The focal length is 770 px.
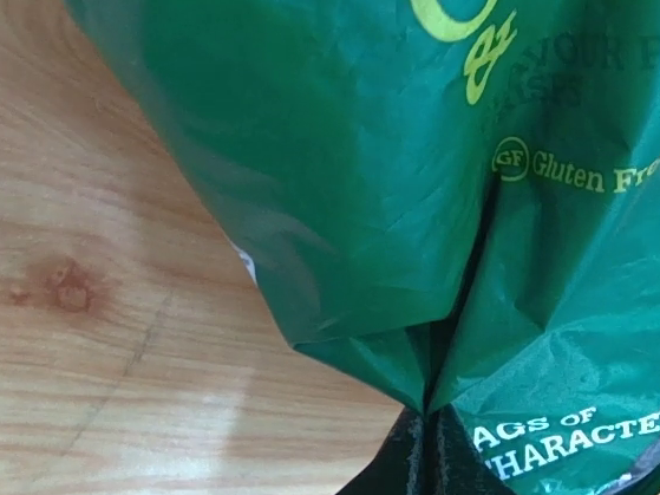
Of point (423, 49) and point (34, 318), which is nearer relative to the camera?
point (423, 49)

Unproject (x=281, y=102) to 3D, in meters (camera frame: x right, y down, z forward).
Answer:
(-0.006, -0.019, 0.104)

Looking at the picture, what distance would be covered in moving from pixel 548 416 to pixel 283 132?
7.5 centimetres

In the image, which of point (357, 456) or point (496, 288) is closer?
point (496, 288)

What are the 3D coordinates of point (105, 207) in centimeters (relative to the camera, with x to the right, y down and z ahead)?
(-4.1, -0.7, 14.9)

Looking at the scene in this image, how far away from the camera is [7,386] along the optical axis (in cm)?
14.8

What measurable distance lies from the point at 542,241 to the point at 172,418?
85mm

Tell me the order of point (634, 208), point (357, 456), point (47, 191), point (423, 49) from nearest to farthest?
point (423, 49) < point (634, 208) < point (47, 191) < point (357, 456)

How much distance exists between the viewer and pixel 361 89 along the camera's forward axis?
0.338ft

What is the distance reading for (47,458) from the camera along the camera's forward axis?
0.153 metres

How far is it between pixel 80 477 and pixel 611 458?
107 millimetres

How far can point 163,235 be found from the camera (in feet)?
0.508

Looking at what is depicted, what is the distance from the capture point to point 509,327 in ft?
0.424

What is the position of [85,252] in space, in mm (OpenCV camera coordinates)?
(-44, 1, 149)

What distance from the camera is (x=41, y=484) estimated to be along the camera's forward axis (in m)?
0.154

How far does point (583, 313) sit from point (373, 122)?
5.9cm

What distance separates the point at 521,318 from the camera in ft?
0.426

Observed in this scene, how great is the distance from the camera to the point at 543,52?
118 mm

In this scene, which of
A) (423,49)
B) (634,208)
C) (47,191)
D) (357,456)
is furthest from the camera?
(357,456)

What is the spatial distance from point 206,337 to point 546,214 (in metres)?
0.075

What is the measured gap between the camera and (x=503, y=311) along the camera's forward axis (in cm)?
12.9

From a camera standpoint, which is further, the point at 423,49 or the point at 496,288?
the point at 496,288

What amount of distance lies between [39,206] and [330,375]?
0.070 m
